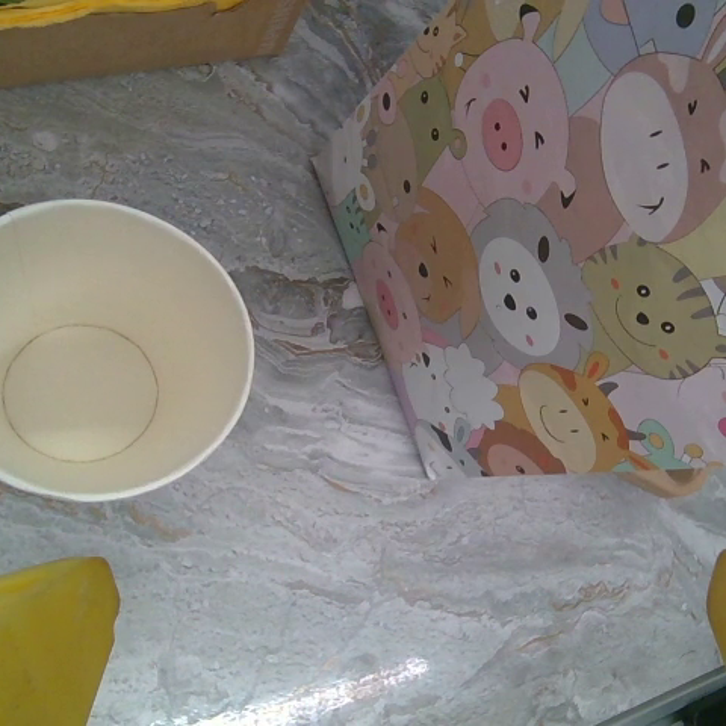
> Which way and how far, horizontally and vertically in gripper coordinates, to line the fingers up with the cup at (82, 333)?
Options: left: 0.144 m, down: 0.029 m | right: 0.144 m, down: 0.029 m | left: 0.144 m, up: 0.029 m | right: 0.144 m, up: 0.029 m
left: 0.144 m, down: 0.029 m
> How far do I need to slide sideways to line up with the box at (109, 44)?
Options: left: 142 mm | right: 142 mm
left: 142 mm
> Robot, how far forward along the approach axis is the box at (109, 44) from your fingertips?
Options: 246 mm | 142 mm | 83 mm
246 mm
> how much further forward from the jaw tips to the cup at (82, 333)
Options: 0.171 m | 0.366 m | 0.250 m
0.171 m
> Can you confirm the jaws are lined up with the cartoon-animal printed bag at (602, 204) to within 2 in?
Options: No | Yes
No
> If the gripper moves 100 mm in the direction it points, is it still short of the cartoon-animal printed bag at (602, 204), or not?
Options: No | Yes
Yes
